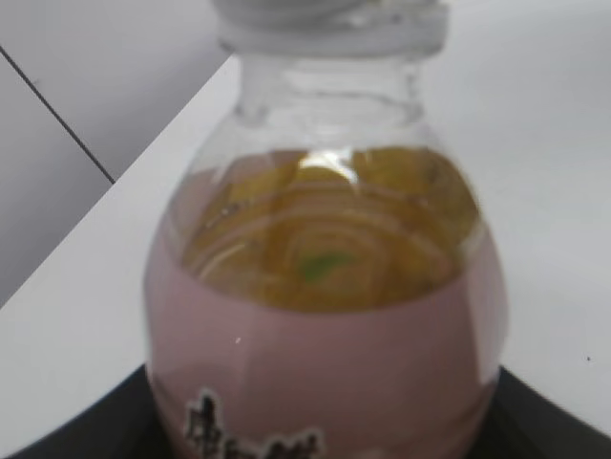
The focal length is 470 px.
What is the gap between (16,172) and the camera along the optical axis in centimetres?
45.1

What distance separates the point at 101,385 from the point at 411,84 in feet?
1.035

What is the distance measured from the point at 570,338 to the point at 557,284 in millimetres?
28

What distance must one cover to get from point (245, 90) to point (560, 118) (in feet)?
0.982

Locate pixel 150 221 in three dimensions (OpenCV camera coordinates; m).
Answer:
(-0.127, 0.006, 0.387)

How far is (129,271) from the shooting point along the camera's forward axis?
349 millimetres

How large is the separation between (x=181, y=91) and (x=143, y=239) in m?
0.284

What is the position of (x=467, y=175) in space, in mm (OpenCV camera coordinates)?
(103, -24, 299)

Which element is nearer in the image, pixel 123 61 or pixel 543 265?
pixel 543 265

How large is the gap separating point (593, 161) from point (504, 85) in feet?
0.325

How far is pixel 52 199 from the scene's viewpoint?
18.98 inches

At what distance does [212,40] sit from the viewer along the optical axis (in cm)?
61.6

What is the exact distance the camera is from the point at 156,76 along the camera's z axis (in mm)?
563

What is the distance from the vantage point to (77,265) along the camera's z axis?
37.8 centimetres

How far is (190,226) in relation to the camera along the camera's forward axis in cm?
36.3

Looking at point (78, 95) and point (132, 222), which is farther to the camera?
point (78, 95)

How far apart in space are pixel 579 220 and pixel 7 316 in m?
0.397

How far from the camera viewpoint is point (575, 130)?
28.9cm

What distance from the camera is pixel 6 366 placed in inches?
12.72

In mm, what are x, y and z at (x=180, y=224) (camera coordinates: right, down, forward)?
(-98, 8, 370)

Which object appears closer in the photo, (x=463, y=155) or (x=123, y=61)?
(x=463, y=155)

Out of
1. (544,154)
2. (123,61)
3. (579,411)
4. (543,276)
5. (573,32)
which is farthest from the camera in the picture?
(123,61)

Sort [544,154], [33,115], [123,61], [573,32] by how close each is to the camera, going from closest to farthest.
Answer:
[544,154], [573,32], [33,115], [123,61]
